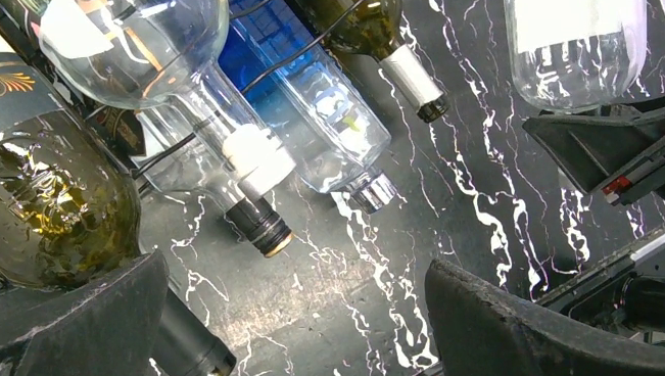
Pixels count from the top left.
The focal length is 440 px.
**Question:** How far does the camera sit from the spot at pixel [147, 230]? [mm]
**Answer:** 347 millimeters

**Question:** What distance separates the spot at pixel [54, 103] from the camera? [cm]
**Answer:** 19 centimeters

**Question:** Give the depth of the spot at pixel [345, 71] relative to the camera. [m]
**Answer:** 0.43 meters

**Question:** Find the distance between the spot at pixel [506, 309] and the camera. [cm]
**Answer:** 10 centimeters

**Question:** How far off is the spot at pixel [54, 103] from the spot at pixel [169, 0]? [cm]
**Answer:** 7 centimeters

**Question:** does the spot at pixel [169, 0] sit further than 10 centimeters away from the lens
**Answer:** yes

